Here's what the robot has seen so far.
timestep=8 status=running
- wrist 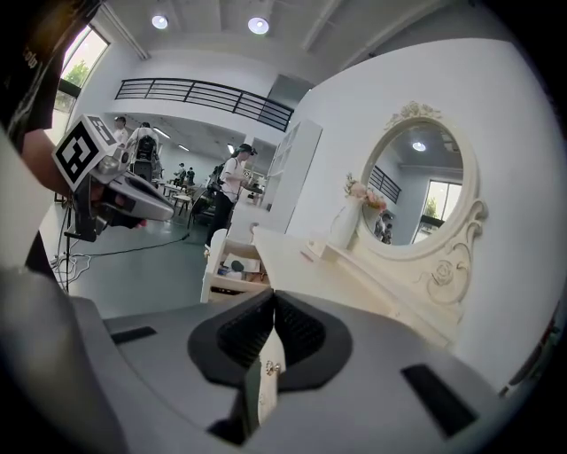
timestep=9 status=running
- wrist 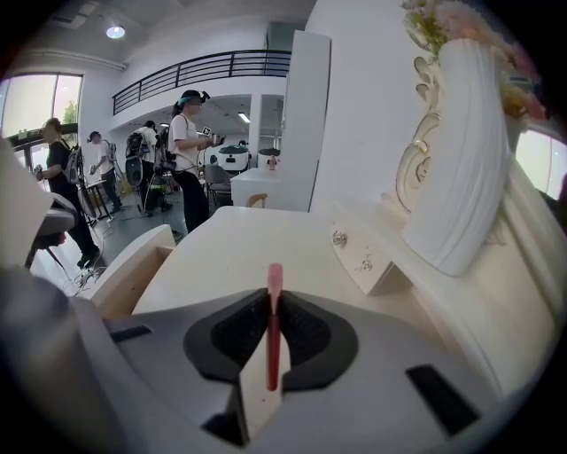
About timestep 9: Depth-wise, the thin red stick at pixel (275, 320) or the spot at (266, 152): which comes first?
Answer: The thin red stick at pixel (275, 320).
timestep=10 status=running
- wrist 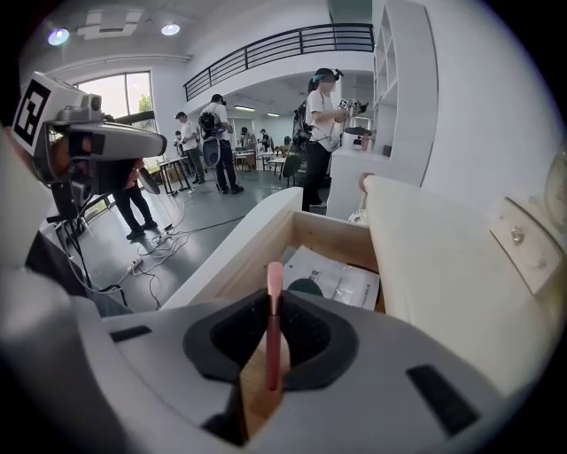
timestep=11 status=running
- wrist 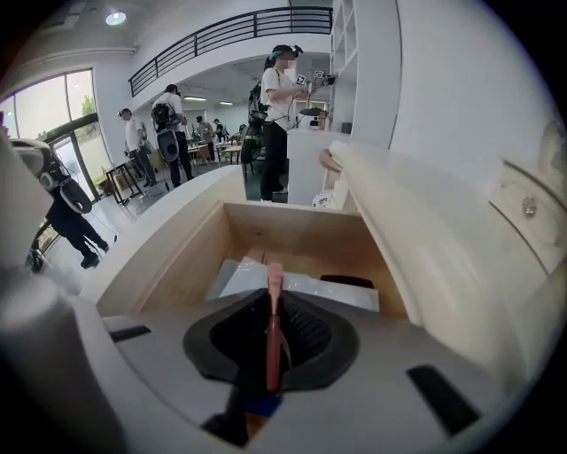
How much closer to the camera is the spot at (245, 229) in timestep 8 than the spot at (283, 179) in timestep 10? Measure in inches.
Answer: 60.4 in.
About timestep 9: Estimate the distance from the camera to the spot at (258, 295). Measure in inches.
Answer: Around 3.8 in.
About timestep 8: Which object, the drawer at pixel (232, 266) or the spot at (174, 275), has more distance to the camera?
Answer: The spot at (174, 275).
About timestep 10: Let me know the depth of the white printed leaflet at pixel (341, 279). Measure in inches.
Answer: Around 7.6 in.
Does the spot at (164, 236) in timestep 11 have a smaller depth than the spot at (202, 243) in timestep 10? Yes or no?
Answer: Yes.
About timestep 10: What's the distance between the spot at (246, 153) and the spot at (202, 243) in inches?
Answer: Around 124.8 in.
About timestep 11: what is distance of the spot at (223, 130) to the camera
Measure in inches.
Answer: Around 118.4 in.
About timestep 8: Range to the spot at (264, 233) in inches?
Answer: Around 29.1 in.
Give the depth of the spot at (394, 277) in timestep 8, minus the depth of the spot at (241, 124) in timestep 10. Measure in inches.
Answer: -135.5 in.
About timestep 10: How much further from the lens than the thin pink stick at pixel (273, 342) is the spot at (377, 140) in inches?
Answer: Around 36.9 in.
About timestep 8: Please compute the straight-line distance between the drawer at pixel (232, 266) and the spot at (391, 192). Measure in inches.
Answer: Around 30.2 in.
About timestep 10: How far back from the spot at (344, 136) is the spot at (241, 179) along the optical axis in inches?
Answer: Around 53.8 in.
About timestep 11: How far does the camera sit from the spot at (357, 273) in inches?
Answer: Around 5.5 in.
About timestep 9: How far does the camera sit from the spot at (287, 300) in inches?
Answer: Around 3.5 in.
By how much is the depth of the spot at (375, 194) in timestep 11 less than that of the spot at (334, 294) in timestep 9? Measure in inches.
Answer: 3.8 in.
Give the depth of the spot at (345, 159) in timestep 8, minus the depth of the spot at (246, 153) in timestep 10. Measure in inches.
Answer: -107.1 in.
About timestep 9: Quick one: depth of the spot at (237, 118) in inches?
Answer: Around 117.8 in.
